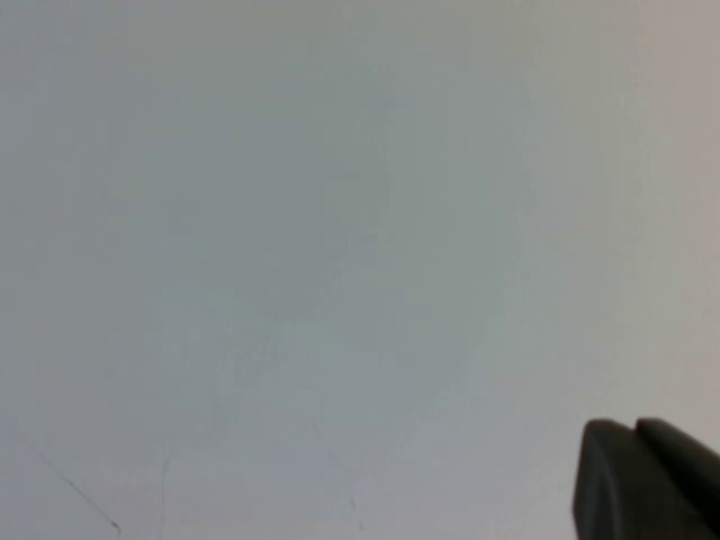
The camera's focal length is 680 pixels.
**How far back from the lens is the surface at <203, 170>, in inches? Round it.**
The depth is 20 in.

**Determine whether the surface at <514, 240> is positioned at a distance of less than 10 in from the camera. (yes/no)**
no

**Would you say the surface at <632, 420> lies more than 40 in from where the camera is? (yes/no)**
no

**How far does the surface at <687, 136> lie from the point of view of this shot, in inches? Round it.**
The surface at <687, 136> sits about 20 in away.

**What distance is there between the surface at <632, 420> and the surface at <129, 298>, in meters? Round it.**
Roughly 0.40 m in a straight line.

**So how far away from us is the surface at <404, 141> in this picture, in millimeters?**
Approximately 506 mm.

